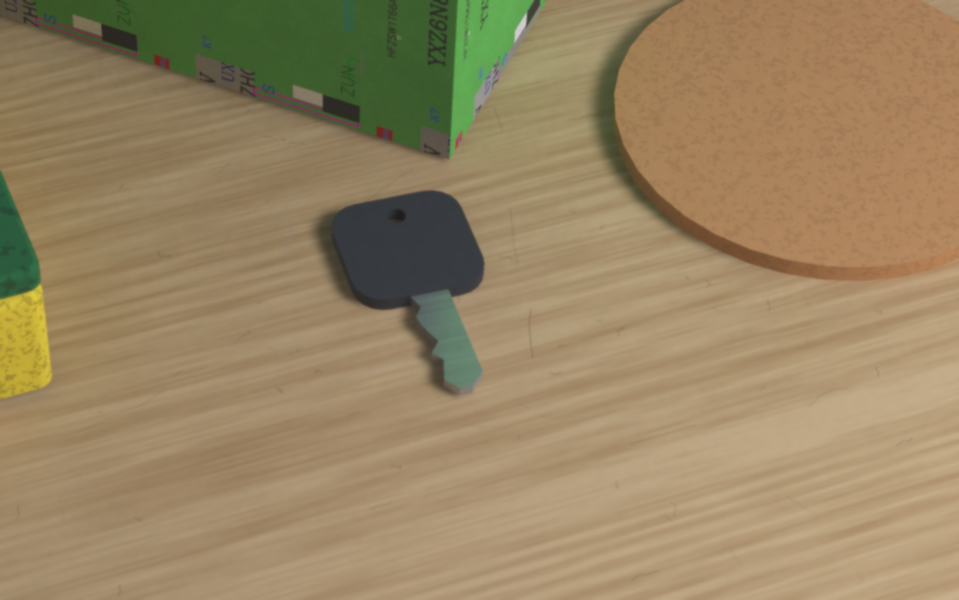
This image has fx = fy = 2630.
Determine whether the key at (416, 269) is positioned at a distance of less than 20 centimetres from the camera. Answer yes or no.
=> No
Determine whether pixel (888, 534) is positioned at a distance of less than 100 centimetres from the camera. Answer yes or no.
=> Yes
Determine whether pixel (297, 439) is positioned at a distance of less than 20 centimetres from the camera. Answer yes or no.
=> No
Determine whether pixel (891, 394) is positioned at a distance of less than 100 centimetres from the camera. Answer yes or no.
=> Yes
